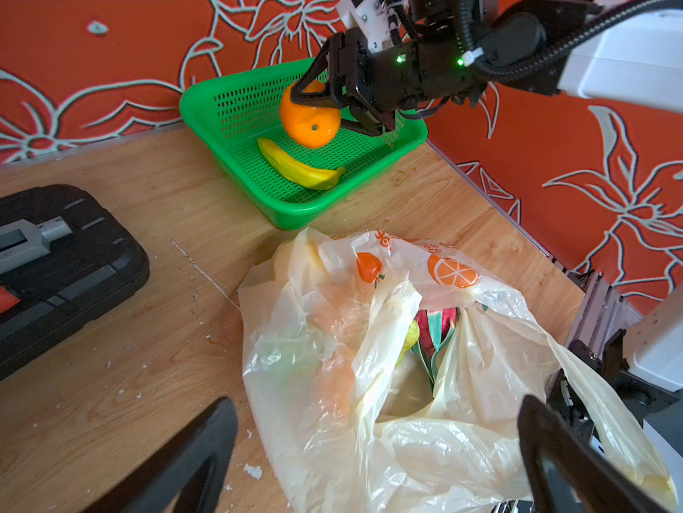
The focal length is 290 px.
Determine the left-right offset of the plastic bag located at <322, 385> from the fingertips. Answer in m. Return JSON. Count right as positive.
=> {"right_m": -0.05}
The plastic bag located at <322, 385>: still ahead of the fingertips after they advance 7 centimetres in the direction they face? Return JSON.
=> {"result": true}
